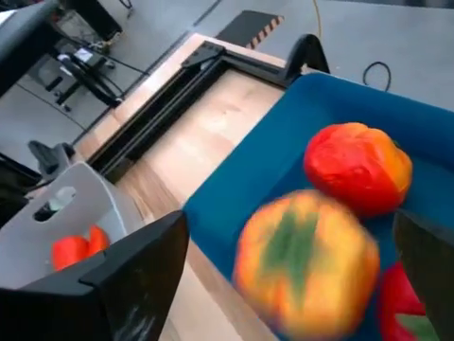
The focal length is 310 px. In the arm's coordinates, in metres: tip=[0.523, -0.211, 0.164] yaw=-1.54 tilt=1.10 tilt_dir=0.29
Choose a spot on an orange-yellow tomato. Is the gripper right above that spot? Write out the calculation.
Orange-yellow tomato: pixel (306, 266)
Going straight down, the gripper lands at: (354, 298)
Gap right in the image ≈ -0.022 m
Gap up in the image ≈ 0.019 m
Image right, in the arm's axes = (cos(yaw), sin(yaw)) = (cos(-1.54), sin(-1.54)) = (0.031, -1.000)
Image up, in the arm's axes = (-sin(yaw), cos(yaw)) = (1.000, 0.031)
Move = gap right × image right + gap up × image up = -0.022 × (0.031, -1.000) + 0.019 × (1.000, 0.031) = (0.018, 0.023) m
Target = tip + move = (0.523, -0.211) + (0.018, 0.023) = (0.541, -0.188) m
Length of the move = √(0.018² + 0.023²) = 0.029 m
Lined up (within 0.02 m)? 0.029 ≥ 0.02, so no
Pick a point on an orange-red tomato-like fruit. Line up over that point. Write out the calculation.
Orange-red tomato-like fruit: pixel (357, 166)
Going straight down, the gripper lands at: (354, 298)
Gap right in the image ≈ 0.019 m
Gap up in the image ≈ 0.086 m
Image right, in the arm's axes = (cos(yaw), sin(yaw)) = (cos(-1.54), sin(-1.54)) = (0.031, -1.000)
Image up, in the arm's axes = (-sin(yaw), cos(yaw)) = (1.000, 0.031)
Move = gap right × image right + gap up × image up = 0.019 × (0.031, -1.000) + 0.086 × (1.000, 0.031) = (0.087, -0.016) m
Target = tip + move = (0.523, -0.211) + (0.087, -0.016) = (0.610, -0.227) m
Length of the move = √(0.087² + (-0.016)²) = 0.088 m
Already lined up (within 0.02 m)? 0.088 ≥ 0.02, so no
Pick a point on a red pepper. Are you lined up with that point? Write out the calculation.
Red pepper: pixel (405, 326)
Going straight down, the gripper lands at: (354, 298)
Gap right in the image ≈ 0.023 m
Gap up in the image ≈ -0.016 m
Image right, in the arm's axes = (cos(yaw), sin(yaw)) = (cos(-1.54), sin(-1.54)) = (0.031, -1.000)
Image up, in the arm's axes = (-sin(yaw), cos(yaw)) = (1.000, 0.031)
Move = gap right × image right + gap up × image up = 0.023 × (0.031, -1.000) + (-0.016) × (1.000, 0.031) = (-0.015, -0.023) m
Target = tip + move = (0.523, -0.211) + (-0.015, -0.023) = (0.508, -0.234) m
Length of the move = √((-0.015)² + (-0.023)²) = 0.027 m
Lined up (within 0.02 m)? 0.027 ≥ 0.02, so no
